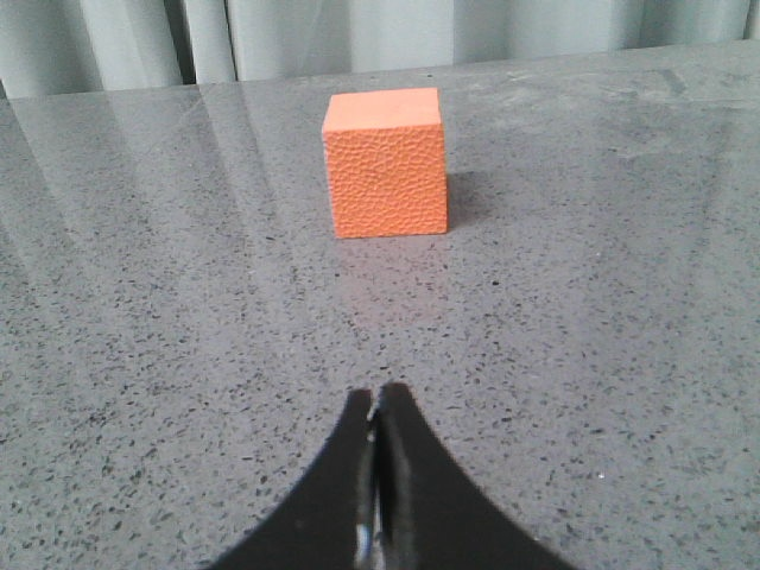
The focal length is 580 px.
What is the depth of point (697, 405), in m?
0.195
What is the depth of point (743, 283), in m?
0.250
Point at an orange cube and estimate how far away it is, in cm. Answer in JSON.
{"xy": [384, 135], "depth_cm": 28.1}
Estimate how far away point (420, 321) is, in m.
0.246
